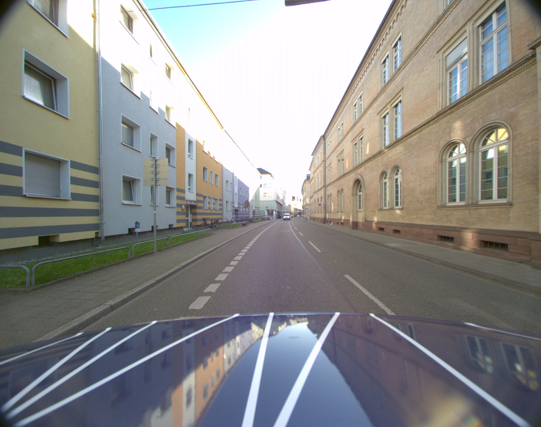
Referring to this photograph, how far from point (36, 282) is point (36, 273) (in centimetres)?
77

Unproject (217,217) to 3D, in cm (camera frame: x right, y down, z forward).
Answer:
(-602, 44, 2213)

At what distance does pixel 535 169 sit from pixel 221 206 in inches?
892

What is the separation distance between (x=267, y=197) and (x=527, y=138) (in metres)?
61.5

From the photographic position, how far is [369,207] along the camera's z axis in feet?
51.7

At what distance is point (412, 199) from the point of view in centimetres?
1052

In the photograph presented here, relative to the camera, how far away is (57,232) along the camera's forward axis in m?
6.35

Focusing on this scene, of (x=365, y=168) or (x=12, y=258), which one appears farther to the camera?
(x=365, y=168)

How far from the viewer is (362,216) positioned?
1813 cm

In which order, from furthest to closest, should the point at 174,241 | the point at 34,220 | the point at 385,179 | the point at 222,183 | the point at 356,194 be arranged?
the point at 222,183, the point at 356,194, the point at 385,179, the point at 174,241, the point at 34,220

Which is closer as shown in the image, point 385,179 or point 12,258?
point 12,258

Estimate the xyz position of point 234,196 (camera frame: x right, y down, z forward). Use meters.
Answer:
(-5.32, -2.52, 29.28)

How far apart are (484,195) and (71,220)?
48.7ft

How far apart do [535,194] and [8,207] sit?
14.3 m

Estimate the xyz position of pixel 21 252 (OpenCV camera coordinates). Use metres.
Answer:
(-6.90, 1.08, 5.45)

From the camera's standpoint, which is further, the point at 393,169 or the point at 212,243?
the point at 393,169

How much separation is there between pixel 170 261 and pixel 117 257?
196 centimetres

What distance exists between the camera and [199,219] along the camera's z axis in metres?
17.3

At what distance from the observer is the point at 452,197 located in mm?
8289

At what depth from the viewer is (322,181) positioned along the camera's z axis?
33567 mm

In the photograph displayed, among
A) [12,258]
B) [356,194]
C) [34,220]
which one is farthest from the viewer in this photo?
[356,194]

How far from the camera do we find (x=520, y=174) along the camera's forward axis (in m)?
5.70

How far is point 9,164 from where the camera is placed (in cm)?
523
